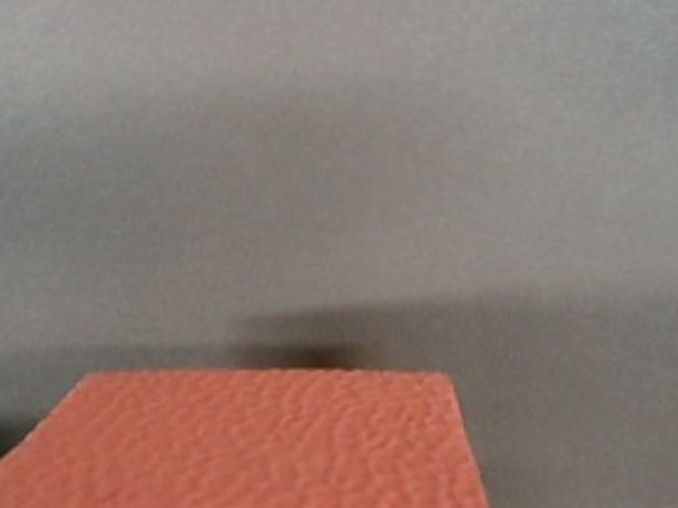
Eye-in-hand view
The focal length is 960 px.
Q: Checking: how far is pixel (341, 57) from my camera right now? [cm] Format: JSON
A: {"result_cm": 17.9}
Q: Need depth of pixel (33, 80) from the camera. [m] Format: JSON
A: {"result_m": 0.184}
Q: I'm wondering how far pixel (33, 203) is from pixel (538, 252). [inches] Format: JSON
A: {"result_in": 3.9}
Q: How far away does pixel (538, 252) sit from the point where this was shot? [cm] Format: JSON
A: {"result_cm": 18.4}
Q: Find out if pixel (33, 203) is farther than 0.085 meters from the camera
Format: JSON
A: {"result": true}
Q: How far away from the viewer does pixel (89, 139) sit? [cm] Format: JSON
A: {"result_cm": 18.6}
